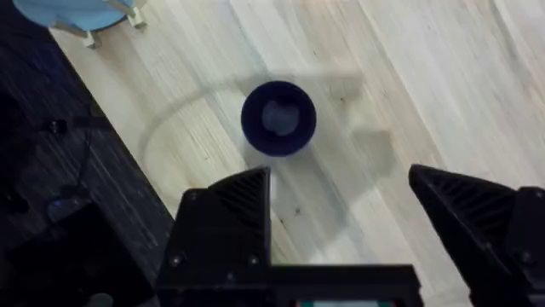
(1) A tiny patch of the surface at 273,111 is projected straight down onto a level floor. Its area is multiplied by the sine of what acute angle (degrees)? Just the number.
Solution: 88
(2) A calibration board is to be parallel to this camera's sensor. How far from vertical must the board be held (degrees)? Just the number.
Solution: 82
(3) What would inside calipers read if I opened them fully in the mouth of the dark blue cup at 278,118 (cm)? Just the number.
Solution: 6.9
